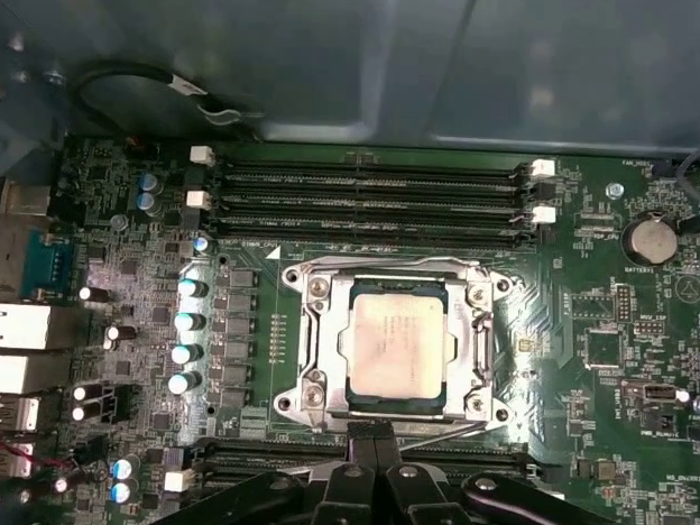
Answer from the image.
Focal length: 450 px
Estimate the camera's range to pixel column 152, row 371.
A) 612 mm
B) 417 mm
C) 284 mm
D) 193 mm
D
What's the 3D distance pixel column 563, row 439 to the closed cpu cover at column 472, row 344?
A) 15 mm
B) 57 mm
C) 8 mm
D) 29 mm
B
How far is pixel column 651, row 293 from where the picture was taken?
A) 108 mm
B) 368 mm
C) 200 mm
C
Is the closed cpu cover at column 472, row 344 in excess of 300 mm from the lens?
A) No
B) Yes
A
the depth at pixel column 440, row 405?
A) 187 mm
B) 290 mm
A
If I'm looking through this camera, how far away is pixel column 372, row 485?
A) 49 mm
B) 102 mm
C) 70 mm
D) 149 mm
B
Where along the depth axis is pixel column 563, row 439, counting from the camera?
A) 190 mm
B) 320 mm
A
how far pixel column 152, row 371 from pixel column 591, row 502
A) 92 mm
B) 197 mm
B
